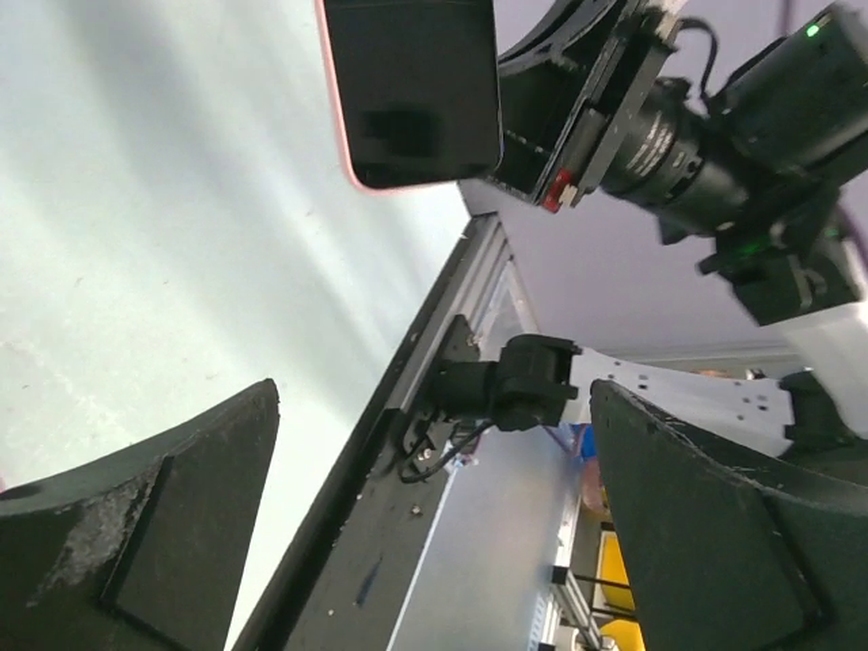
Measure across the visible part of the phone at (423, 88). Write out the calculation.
Actual size ≈ 7.1 cm
Edge pixels: (332, 97), (498, 82)
Size in pixels = √((498 - 332)² + (97 - 82)²) = 167 px
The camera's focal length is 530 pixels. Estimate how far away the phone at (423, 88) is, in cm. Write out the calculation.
Depth = focal length · actual size / size in pixels = 530 · 7.1 / 167 = 22.5 cm
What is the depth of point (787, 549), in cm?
6.4
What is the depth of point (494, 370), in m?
0.55
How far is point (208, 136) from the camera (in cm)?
35.2
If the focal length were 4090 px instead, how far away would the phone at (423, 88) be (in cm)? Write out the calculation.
Depth = focal length · actual size / size in pixels = 4090 · 7.1 / 167 = 173.9 cm
